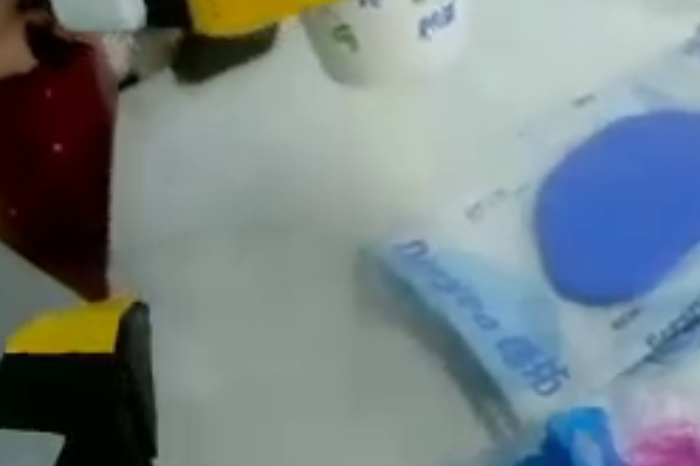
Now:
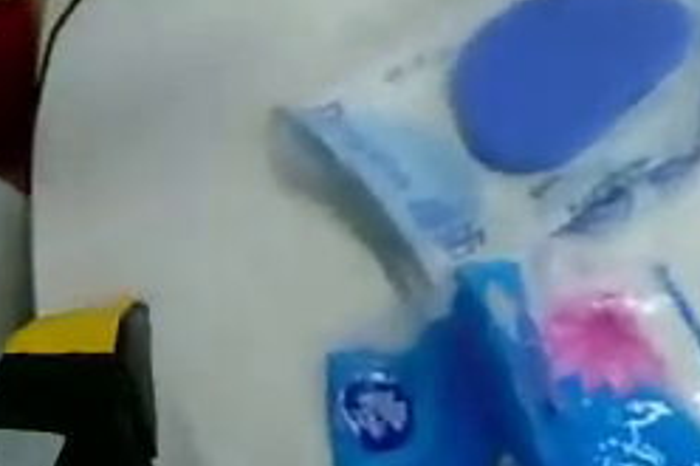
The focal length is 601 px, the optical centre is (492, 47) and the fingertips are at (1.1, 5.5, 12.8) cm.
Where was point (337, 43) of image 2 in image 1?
[417, 180]
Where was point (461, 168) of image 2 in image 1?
[545, 305]
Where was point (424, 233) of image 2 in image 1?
[512, 371]
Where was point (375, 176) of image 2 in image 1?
[462, 317]
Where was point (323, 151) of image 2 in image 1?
[410, 292]
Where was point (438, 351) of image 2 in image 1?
out of view
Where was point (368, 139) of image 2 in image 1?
[454, 279]
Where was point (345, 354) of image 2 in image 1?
out of view
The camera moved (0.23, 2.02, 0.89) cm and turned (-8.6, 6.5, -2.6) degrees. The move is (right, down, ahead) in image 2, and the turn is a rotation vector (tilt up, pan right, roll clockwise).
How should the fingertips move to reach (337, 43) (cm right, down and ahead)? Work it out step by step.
In image 1: (417, 180)
Lens distortion: too large to triangulate
Estimated depth ~ 28.6 cm
Right of the camera ~ -7.6 cm
Down from the camera ~ -0.2 cm
Offset = (right, down, depth) - fingertips = (-7.6, -0.2, 28.6) - (1.1, 5.5, 12.8) = (-8.7, -5.7, 15.8) cm
Between the fingers? no
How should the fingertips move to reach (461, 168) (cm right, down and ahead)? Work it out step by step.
In image 1: (545, 305)
Lens distortion: too large to triangulate
Estimated depth ~ 20.4 cm
Right of the camera = (x - centre x) * depth / focal length = (461 - 492) * 20.4 / 601 = -1.1 cm
Down from the camera = (y - centre y) * depth / focal length = (168 - 47) * 20.4 / 601 = 4.1 cm
Offset = (right, down, depth) - fingertips = (-1.1, 4.1, 20.4) - (1.1, 5.5, 12.8) = (-2.2, -1.4, 7.6) cm
Between the fingers? no
